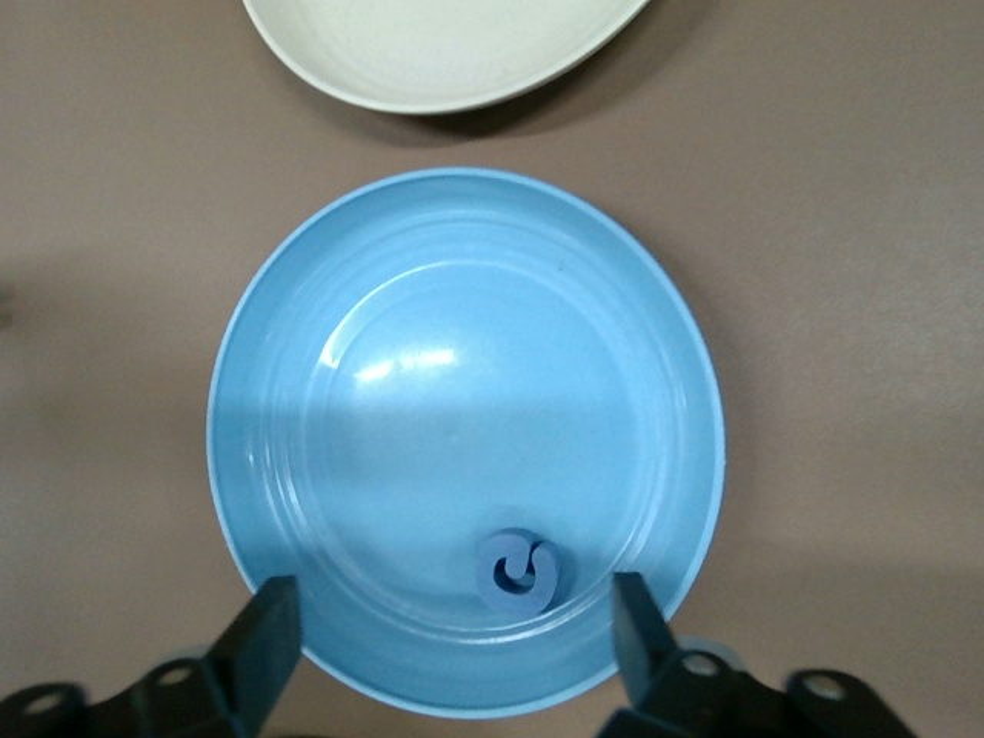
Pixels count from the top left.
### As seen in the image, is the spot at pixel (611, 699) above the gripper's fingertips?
no

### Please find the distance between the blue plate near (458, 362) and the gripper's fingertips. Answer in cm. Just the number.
10.4

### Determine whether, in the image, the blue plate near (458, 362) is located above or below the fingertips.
above

